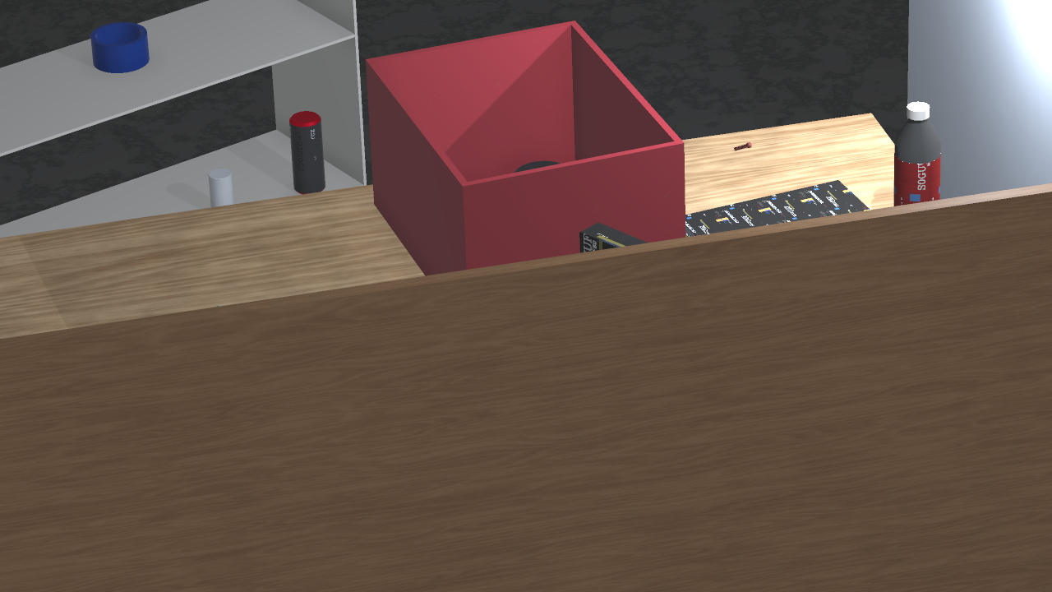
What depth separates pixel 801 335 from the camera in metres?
4.64

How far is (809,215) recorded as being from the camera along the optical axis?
532.8cm

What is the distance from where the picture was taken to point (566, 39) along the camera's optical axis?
5409mm

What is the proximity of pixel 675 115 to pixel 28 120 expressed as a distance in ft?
5.25

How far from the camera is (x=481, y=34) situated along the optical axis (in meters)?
7.81

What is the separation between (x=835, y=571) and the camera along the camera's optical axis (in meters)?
4.82

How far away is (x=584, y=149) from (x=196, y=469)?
110.4 centimetres

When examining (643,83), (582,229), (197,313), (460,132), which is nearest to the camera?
(197,313)

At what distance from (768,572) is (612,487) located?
24.6 centimetres

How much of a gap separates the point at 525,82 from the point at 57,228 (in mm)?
1381

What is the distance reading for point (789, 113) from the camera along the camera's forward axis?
745.8 centimetres

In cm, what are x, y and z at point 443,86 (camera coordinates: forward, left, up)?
(537.7, 11.2, 28.3)

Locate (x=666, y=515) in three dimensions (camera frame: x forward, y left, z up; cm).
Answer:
(471.5, -16.6, -26.0)

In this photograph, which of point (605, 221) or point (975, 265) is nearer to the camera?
point (975, 265)

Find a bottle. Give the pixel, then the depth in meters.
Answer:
[916, 159], 5.262 meters

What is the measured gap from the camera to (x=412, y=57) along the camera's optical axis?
210.22 inches

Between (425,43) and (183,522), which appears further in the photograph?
(425,43)

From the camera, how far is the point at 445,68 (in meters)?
5.37
